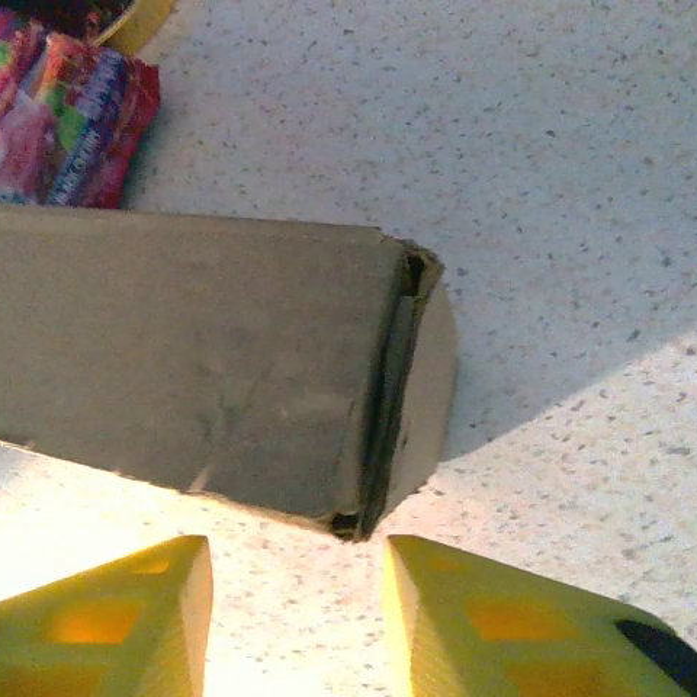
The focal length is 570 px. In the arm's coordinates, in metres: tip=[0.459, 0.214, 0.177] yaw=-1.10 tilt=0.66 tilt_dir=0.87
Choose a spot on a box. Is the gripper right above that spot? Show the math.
Box: at (259, 363)
Where the gripper would land: (404, 485)
Offset right in the image ≈ -0.006 m
Offset up in the image ≈ 0.033 m
Image right, in the arm's axes = (cos(yaw), sin(yaw)) = (cos(-1.10), sin(-1.10)) = (0.454, -0.891)
Image up, in the arm's axes = (-sin(yaw), cos(yaw)) = (0.891, 0.454)
Move = offset right × image right + offset up × image up = -0.006 × (0.454, -0.891) + 0.033 × (0.891, 0.454) = (0.027, 0.020) m
Goal = tip + move = (0.459, 0.214) + (0.027, 0.020) = (0.486, 0.234) m
Length of the move = √(0.027² + 0.020²) = 0.034 m
Lined up (within 0.02 m)? 0.034 ≥ 0.02, so no
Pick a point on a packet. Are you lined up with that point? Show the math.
Packet: at (39, 115)
Where the gripper would land: (404, 485)
Offset right in the image ≈ -0.167 m
Offset up in the image ≈ 0.179 m
Image right, in the arm's axes = (cos(yaw), sin(yaw)) = (cos(-1.10), sin(-1.10)) = (0.454, -0.891)
Image up, in the arm's axes = (-sin(yaw), cos(yaw)) = (0.891, 0.454)
Move = offset right × image right + offset up × image up = -0.167 × (0.454, -0.891) + 0.179 × (0.891, 0.454) = (0.084, 0.230) m
Goal = tip + move = (0.459, 0.214) + (0.084, 0.230) = (0.543, 0.444) m
Length of the move = √(0.084² + 0.230²) = 0.245 m
Lined up (within 0.02 m)? 0.245 ≥ 0.02, so no
